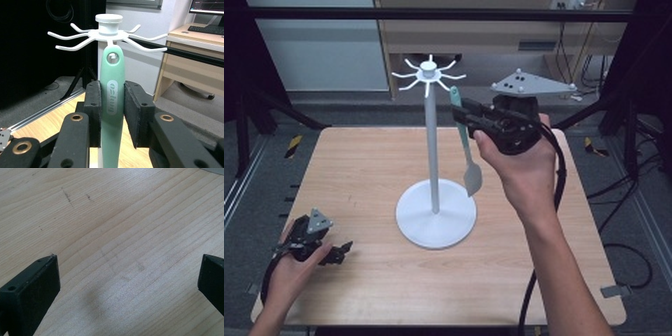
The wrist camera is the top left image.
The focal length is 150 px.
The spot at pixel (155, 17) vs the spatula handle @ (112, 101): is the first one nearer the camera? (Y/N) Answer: N.
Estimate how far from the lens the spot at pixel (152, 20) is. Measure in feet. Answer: The camera sees the spot at pixel (152, 20) at a depth of 4.5 ft.
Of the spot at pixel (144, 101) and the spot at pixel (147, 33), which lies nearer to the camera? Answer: Weighing the spot at pixel (144, 101) against the spot at pixel (147, 33) for camera distance, the nearer is the spot at pixel (144, 101).
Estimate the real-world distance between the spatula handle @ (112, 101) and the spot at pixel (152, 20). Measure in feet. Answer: The estimated distance from the spot at pixel (152, 20) to the spatula handle @ (112, 101) is 4.7 ft.
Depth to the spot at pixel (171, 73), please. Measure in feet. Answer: The estimated depth of the spot at pixel (171, 73) from the camera is 5.0 ft.
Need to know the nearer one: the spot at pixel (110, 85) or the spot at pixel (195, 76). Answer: Looking at the spot at pixel (110, 85) and the spot at pixel (195, 76), the camera sits closer to the spot at pixel (110, 85).
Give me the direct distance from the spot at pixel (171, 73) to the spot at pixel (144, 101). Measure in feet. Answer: The real-world distance between the spot at pixel (171, 73) and the spot at pixel (144, 101) is approximately 5.0 ft.
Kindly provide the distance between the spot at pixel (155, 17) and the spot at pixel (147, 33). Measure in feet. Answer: The spot at pixel (147, 33) lies at a distance from the spot at pixel (155, 17) of about 0.5 ft.
